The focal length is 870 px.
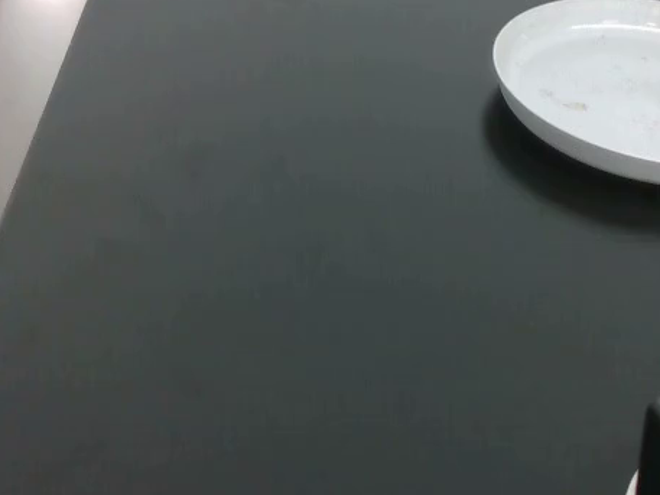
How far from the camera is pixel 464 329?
35.4cm

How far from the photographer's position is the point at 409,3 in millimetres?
595

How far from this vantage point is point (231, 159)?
0.442m

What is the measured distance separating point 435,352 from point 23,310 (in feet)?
0.540

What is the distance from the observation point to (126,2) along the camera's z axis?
0.573 metres

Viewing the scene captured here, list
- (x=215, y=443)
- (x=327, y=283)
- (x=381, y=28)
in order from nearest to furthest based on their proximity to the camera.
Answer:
(x=215, y=443) < (x=327, y=283) < (x=381, y=28)

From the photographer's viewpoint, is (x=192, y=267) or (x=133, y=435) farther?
(x=192, y=267)

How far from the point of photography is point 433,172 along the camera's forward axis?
44.1cm

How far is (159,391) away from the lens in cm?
32.5

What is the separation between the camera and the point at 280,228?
40.0 centimetres

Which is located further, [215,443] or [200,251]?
[200,251]

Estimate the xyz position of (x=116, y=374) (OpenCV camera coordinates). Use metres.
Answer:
(-0.079, 0.047, 0.331)

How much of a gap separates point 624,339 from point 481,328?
0.192 feet

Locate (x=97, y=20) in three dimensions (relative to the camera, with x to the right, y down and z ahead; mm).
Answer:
(-144, -142, 553)

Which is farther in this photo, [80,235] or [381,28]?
[381,28]

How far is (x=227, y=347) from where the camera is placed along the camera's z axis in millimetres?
343

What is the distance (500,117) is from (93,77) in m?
0.230

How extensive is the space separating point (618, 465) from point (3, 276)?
25.4 centimetres

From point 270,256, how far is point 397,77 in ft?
0.587

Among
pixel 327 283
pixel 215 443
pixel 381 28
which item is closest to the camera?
pixel 215 443

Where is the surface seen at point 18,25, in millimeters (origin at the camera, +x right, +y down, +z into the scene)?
(-228, -163, 653)

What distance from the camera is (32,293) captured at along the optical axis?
0.363 metres

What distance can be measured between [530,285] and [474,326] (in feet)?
0.127
